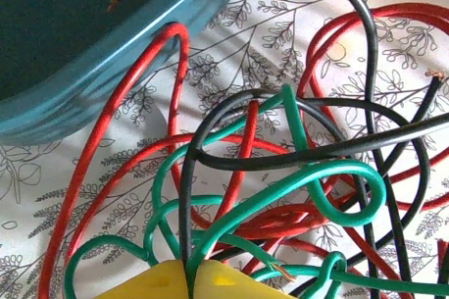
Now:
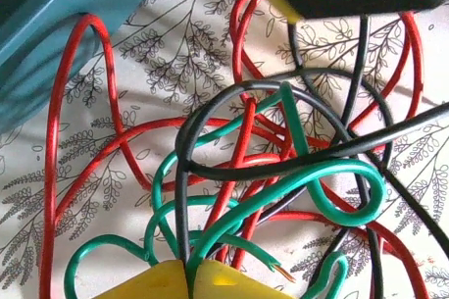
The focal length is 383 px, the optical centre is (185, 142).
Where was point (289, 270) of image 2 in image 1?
out of view
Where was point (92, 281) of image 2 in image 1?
out of view
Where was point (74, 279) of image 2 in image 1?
out of view
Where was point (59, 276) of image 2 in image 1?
out of view
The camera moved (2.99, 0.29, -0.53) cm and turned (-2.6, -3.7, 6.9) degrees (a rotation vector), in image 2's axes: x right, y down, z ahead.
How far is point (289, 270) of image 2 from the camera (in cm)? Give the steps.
In image 1: out of view, so can't triangulate
Depth ≈ 14.6 cm
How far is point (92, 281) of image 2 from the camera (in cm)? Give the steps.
In image 1: out of view, so can't triangulate
Depth ≈ 14.8 cm
